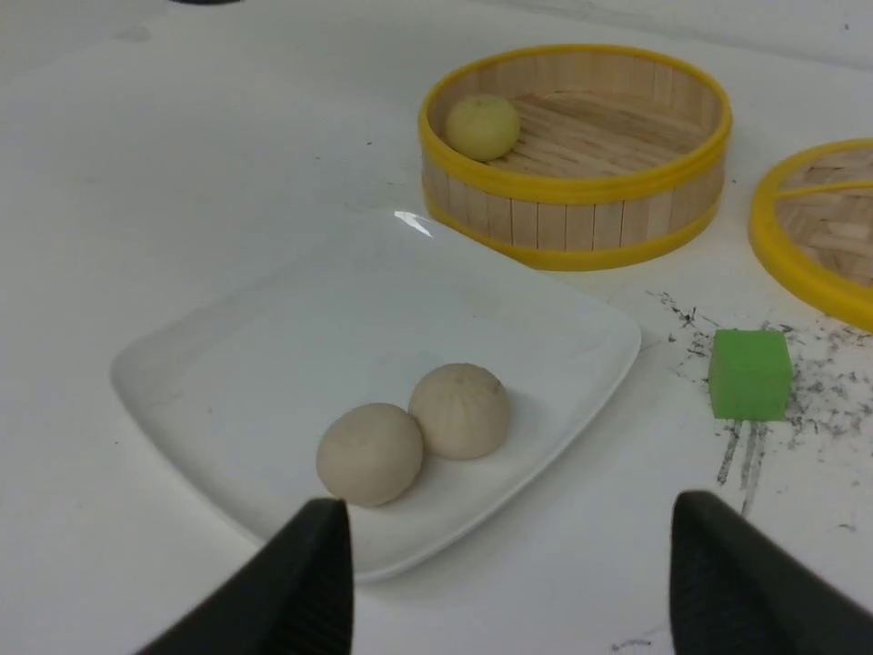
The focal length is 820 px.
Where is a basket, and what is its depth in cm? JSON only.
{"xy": [597, 196], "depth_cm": 51.4}
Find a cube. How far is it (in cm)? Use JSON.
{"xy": [751, 369], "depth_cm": 42.3}
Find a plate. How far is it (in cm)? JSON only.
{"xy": [399, 301], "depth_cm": 52.9}
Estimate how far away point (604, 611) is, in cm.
35.9
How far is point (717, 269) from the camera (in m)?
0.543
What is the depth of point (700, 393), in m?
0.458
